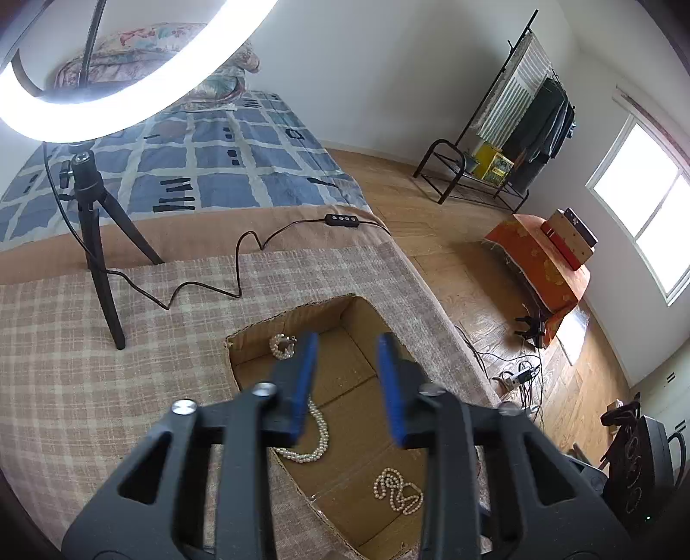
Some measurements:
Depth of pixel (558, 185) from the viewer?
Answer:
202 cm
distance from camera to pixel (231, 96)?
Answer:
72 cm
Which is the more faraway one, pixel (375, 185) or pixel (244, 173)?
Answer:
pixel (375, 185)
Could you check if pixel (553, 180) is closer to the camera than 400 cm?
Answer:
yes
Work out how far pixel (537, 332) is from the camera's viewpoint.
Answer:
99 cm
